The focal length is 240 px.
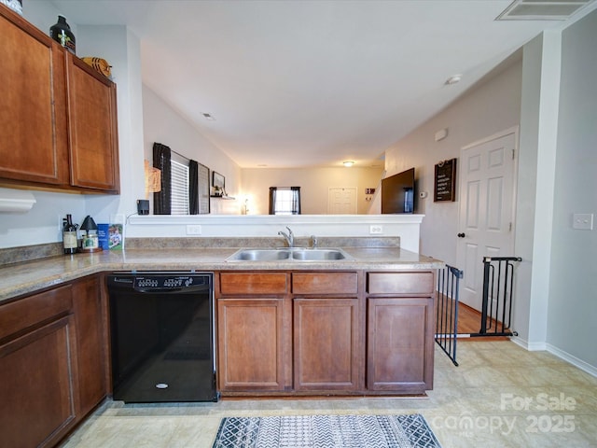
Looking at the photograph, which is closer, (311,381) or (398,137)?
(311,381)

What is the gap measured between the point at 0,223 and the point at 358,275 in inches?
84.8

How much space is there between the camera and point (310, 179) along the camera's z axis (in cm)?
780

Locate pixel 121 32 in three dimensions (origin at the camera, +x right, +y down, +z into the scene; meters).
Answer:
(-1.39, -1.50, 1.92)

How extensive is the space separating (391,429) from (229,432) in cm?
91

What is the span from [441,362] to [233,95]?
134 inches

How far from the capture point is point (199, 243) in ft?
6.85

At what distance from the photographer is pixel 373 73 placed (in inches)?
97.0

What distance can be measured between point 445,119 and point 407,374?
11.8 feet

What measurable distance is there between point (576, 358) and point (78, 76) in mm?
4166

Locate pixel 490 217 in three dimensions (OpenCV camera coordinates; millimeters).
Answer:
(2240, -82, 2857)

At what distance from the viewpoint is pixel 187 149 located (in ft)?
12.2

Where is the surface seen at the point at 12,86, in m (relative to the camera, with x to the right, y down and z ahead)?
(-1.44, -0.69, 1.23)

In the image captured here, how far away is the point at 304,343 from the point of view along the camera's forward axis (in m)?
1.56

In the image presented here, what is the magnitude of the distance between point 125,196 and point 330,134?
3.44 meters

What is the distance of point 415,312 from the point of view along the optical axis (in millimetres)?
1547

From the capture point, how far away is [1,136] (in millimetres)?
1190

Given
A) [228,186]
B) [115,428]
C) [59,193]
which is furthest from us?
[228,186]

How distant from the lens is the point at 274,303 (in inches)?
60.6

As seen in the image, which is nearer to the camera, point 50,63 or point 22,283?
point 22,283

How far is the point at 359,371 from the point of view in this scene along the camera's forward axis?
157cm

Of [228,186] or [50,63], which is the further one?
[228,186]

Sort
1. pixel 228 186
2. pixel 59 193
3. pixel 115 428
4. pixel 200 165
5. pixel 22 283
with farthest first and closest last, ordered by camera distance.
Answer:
pixel 228 186
pixel 200 165
pixel 59 193
pixel 115 428
pixel 22 283
